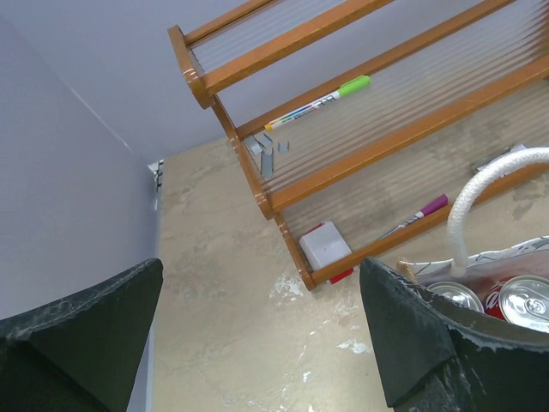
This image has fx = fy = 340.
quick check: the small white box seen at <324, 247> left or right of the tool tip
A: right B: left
A
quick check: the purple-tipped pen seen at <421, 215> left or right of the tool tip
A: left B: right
B
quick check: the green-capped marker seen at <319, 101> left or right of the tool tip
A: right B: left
A
